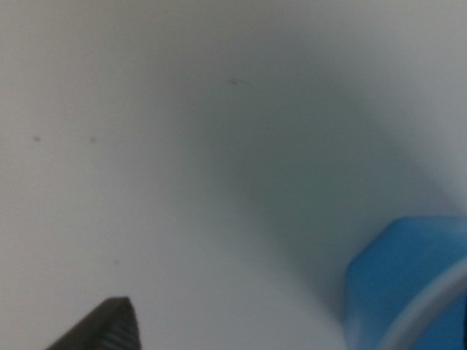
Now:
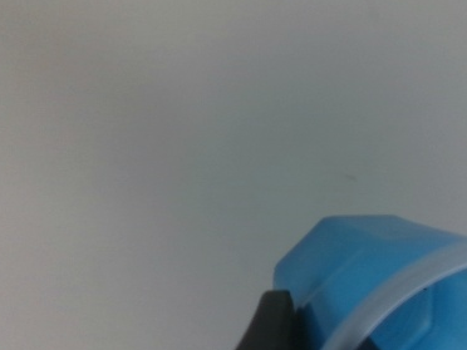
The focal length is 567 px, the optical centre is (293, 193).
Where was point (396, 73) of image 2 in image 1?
out of view
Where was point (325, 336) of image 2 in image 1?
on the gripper
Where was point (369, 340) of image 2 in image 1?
on the gripper
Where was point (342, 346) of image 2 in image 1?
on the gripper
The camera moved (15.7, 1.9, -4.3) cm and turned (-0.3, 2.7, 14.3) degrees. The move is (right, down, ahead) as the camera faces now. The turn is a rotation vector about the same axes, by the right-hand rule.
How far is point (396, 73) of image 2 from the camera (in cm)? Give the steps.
In image 1: out of view, so can't triangulate
Depth by eye ≈ 23.2 cm
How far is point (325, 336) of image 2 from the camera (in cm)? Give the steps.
In image 1: it moves with the camera, so can't triangulate
Depth by eye ≈ 9.4 cm
